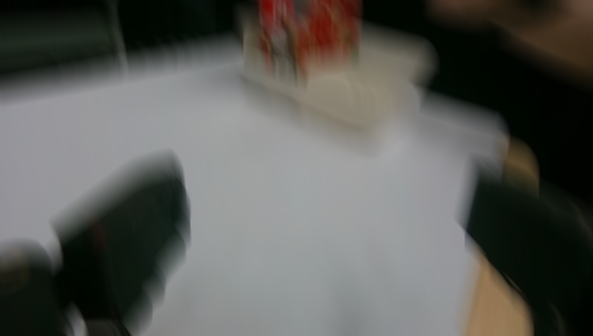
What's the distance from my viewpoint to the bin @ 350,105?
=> Estimated at 343 millimetres.
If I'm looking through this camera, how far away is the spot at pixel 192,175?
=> It's roughly 270 millimetres from the lens.
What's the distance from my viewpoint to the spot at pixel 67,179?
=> It's about 245 millimetres away.
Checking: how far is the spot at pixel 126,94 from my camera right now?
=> Somewhere near 378 millimetres.
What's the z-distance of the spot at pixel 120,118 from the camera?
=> The depth is 331 millimetres.
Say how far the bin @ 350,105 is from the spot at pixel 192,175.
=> It comes to 187 millimetres.
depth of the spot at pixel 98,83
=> 394 millimetres, roughly.
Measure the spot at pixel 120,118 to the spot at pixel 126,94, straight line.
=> roughly 63 millimetres
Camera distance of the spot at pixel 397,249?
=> 232 millimetres.
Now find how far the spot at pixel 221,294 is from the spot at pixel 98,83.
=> It comes to 353 millimetres.
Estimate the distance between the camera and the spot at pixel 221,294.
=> Roughly 184 millimetres.
